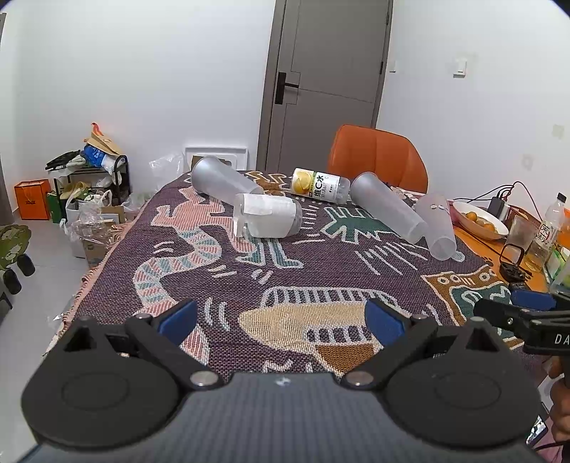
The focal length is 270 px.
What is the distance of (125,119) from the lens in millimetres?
1460

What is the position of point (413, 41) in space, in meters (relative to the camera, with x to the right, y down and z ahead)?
(0.819, -1.234, 1.169)

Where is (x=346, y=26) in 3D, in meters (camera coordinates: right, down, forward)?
(0.441, -1.458, 1.361)

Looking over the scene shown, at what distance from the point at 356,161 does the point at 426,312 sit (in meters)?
0.744

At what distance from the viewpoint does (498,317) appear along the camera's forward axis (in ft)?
0.434

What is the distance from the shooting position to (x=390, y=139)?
0.977m

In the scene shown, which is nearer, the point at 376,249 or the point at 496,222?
the point at 376,249

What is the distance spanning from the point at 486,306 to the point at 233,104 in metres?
1.763

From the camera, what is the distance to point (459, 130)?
983mm

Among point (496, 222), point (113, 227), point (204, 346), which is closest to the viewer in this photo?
point (204, 346)

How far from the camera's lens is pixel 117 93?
135.0 cm

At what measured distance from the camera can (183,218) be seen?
16.96 inches

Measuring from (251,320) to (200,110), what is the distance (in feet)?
5.457

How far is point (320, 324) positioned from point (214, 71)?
5.627ft

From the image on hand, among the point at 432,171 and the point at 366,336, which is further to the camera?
the point at 432,171

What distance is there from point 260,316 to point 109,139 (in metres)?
1.888

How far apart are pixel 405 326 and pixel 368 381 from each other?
4.5 centimetres

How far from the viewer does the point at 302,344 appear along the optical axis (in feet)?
0.821

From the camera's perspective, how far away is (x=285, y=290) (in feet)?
1.036

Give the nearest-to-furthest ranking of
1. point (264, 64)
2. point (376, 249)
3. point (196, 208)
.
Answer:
point (376, 249)
point (196, 208)
point (264, 64)

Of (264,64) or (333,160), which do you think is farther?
(264,64)

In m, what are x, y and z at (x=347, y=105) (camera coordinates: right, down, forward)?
(0.456, -0.930, 1.673)

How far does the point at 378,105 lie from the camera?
5.540ft
